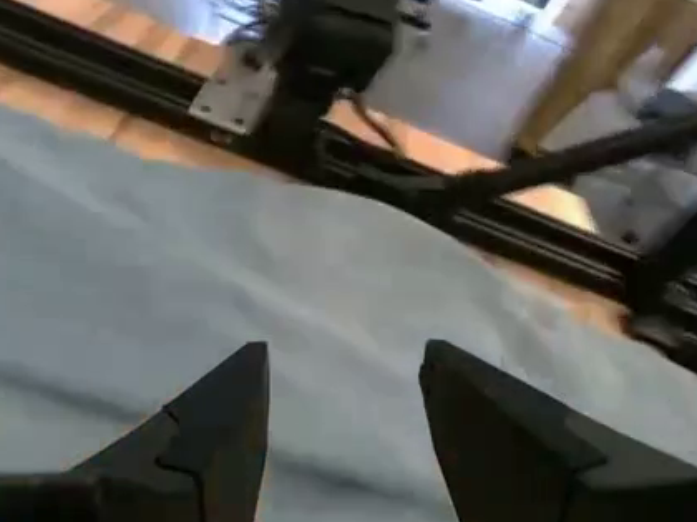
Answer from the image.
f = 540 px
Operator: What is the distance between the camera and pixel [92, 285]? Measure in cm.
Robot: 27.2 centimeters
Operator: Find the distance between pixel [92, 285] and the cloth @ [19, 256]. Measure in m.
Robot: 0.040 meters
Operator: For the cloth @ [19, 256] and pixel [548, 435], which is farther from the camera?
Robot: The cloth @ [19, 256]
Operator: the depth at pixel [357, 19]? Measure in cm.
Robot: 39.2 centimeters
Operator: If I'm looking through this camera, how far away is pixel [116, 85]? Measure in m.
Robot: 0.442 meters
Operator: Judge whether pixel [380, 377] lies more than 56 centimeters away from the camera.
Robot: No
